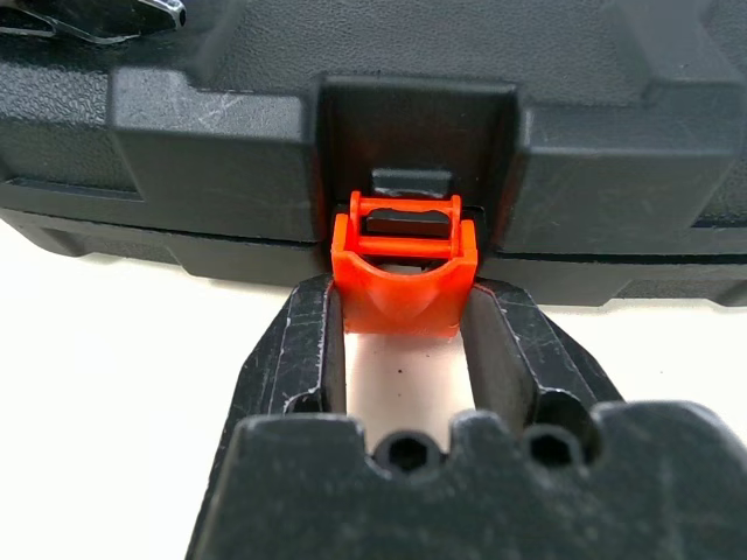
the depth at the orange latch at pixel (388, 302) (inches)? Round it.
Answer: 4 in
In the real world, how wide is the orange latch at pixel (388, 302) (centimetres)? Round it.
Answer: 3 cm
